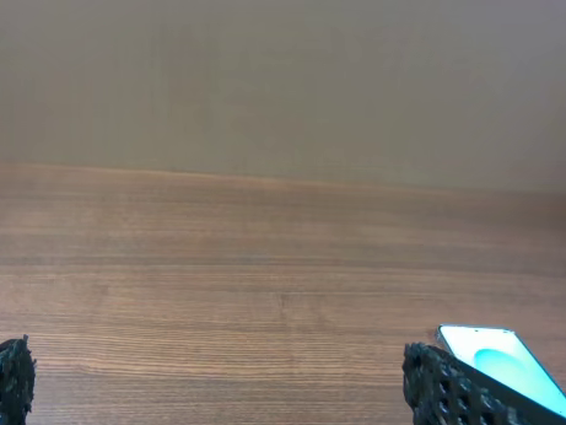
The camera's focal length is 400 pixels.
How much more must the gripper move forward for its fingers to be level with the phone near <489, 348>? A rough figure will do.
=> 0.18m.
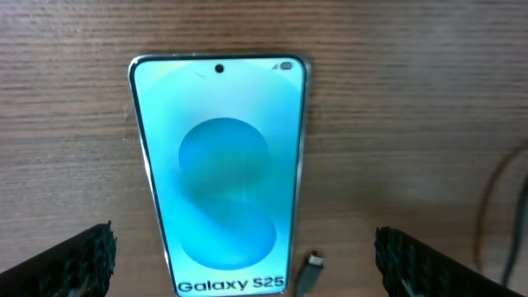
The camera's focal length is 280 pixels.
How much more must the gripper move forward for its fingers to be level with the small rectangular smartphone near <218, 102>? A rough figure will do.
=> 0.04m.
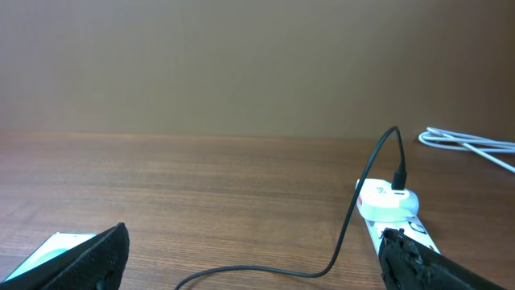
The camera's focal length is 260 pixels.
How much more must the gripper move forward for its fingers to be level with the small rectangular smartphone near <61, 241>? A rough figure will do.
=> 0.18m.
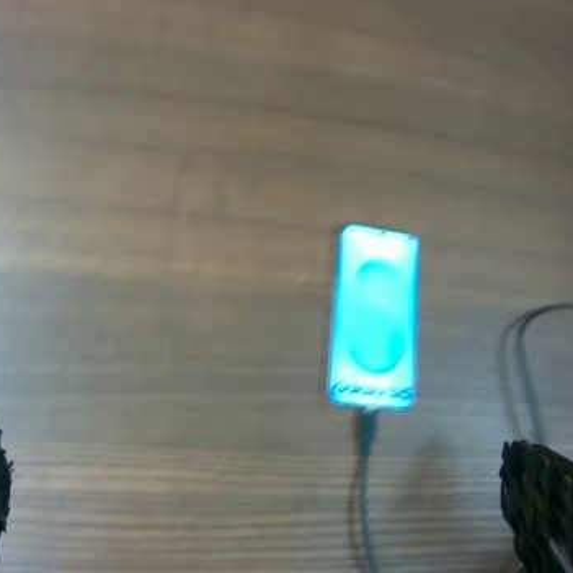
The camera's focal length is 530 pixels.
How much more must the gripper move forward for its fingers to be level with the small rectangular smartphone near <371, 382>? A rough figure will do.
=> 0.27m.
